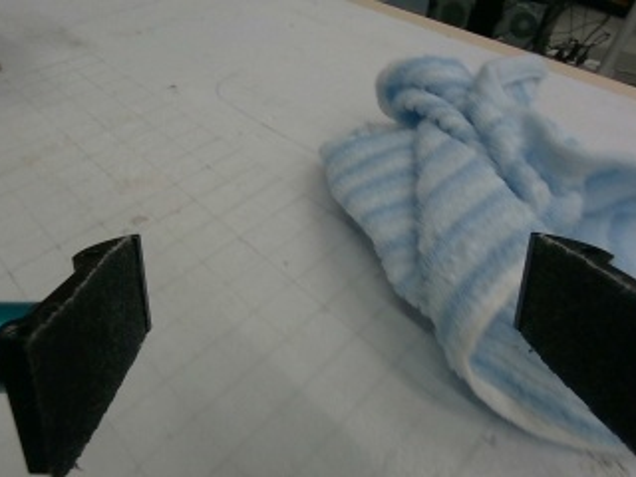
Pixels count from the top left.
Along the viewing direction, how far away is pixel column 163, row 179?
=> 24.6 cm
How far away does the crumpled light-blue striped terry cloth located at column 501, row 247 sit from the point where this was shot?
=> 16.0 cm
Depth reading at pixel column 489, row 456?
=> 15.7 cm
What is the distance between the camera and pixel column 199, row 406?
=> 15.9 cm
